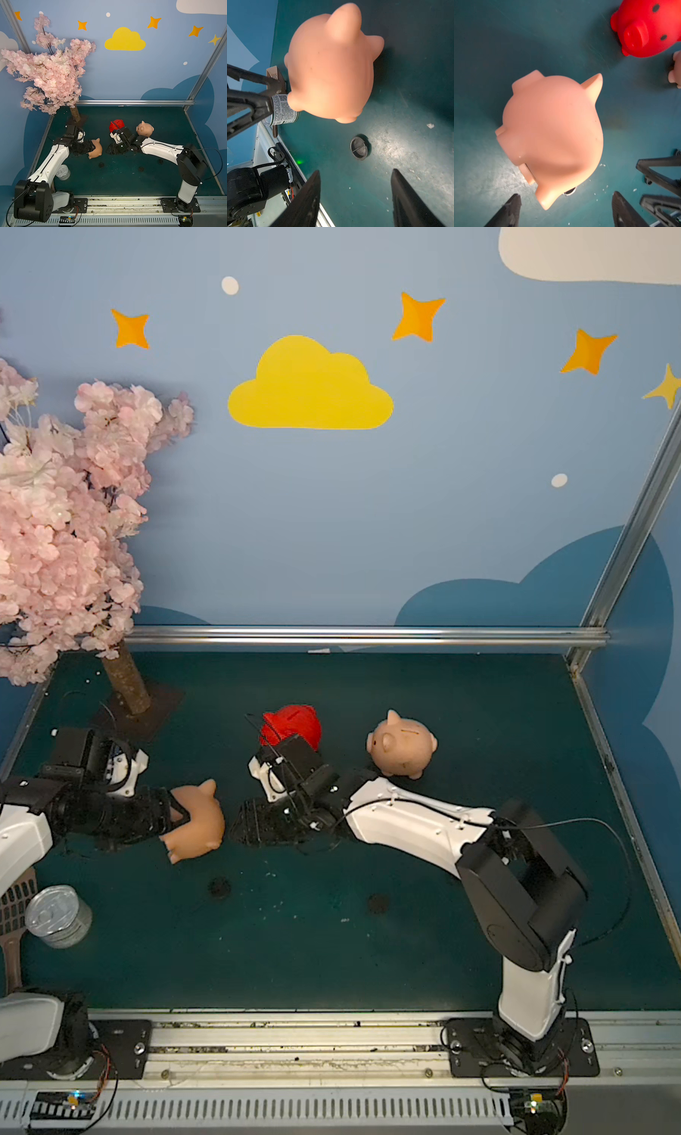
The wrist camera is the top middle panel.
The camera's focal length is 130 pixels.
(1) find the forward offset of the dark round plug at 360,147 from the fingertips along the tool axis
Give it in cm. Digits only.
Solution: 9.6
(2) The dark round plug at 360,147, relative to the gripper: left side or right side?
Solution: right
